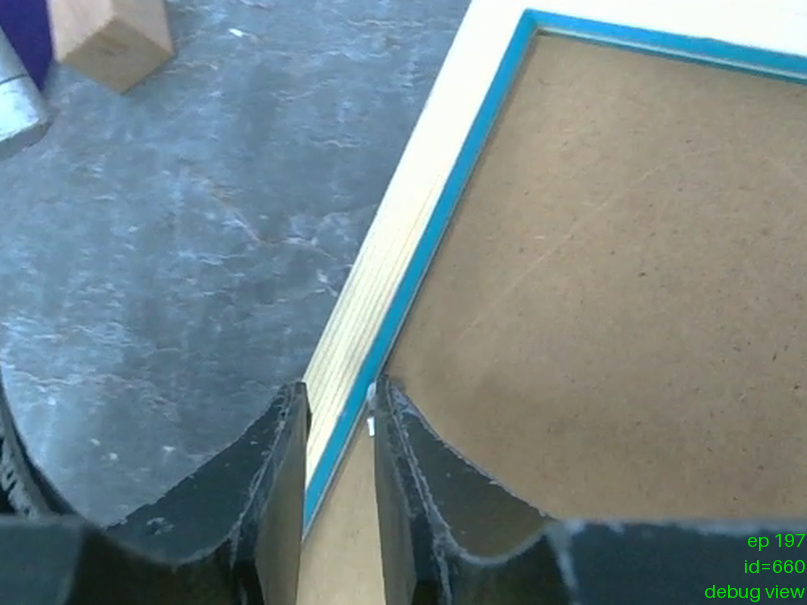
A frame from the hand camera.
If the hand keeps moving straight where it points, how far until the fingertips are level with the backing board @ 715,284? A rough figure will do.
about 0.02 m

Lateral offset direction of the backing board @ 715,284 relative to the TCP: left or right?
right

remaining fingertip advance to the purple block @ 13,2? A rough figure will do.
about 0.20 m

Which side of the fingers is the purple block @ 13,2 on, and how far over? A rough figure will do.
0.13 m left

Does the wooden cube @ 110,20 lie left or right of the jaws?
left

